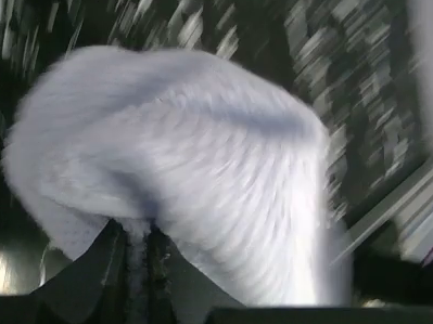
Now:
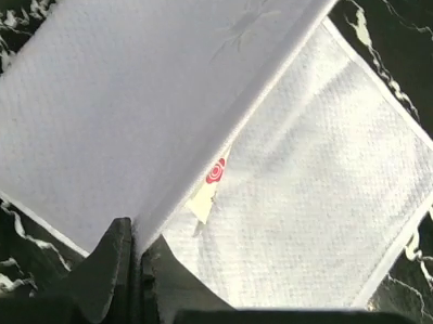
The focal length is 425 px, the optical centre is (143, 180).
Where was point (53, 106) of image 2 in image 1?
out of view
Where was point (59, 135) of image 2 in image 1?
out of view
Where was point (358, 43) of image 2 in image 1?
out of view
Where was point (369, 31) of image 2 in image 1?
out of view
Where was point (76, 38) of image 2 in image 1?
out of view
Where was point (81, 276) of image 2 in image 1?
on the gripper
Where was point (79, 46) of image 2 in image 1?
out of view
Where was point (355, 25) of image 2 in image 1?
out of view
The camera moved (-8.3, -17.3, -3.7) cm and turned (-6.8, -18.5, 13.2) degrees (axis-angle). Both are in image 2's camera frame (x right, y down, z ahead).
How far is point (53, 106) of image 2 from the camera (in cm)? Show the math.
Same point in image 1: out of view, so can't triangulate
Estimated depth ~ 22.9 cm
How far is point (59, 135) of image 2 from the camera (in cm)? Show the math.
Same point in image 1: out of view, so can't triangulate
Estimated depth ~ 23.0 cm
